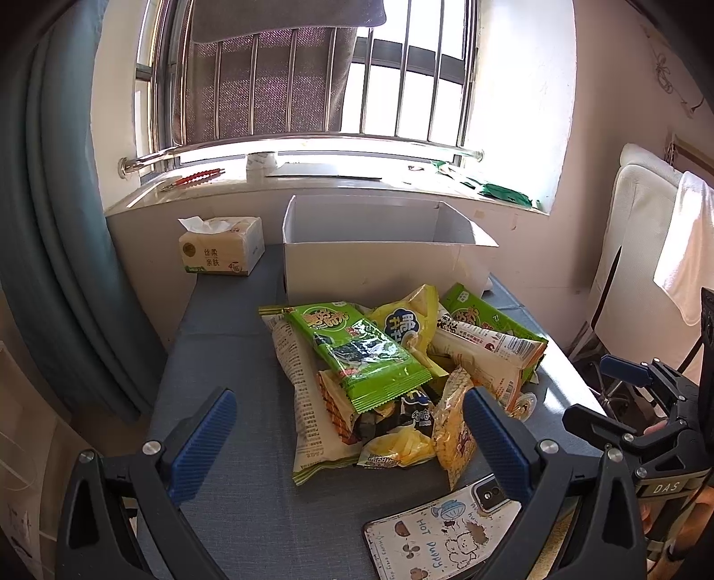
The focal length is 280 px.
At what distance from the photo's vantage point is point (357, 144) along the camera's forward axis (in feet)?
3.046

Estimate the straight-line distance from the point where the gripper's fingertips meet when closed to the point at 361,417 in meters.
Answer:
0.095

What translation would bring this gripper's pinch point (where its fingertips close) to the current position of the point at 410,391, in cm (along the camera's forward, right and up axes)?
(7.7, 4.7, -3.0)

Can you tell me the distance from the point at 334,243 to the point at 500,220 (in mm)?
540

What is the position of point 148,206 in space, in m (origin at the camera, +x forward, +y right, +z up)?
(0.436, -0.433, 0.219)

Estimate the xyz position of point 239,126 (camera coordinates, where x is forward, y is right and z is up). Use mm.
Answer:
(724, -380, 621)

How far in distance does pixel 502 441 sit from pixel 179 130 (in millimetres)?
1113

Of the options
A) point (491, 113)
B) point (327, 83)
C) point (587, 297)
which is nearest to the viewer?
point (327, 83)

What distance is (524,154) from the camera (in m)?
0.664

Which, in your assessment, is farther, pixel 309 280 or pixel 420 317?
pixel 309 280

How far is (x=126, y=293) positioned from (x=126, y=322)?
0.220 feet

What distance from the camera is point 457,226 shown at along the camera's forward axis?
0.445 m

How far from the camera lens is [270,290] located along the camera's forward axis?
41.7 centimetres

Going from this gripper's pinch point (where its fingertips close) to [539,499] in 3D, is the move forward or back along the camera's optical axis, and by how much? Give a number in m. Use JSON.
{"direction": "back", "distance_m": 0.087}

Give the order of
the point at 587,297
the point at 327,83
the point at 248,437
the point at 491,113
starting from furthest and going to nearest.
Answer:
the point at 587,297
the point at 491,113
the point at 327,83
the point at 248,437

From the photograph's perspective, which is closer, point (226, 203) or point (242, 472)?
point (242, 472)

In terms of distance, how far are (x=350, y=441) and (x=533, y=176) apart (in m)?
0.895

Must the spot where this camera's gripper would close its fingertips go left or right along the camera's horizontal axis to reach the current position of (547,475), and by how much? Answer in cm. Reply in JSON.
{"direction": "right", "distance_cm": 5.3}

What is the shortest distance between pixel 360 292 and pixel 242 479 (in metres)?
0.250

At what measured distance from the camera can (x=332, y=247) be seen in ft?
0.975

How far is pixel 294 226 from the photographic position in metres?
0.462

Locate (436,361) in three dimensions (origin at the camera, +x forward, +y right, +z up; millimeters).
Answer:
(282, 90, -56)

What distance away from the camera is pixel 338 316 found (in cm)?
27.3

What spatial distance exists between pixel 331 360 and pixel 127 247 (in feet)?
1.960

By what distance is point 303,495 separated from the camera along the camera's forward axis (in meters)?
0.192

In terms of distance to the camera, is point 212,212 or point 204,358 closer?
point 204,358

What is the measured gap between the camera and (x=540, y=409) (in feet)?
0.879
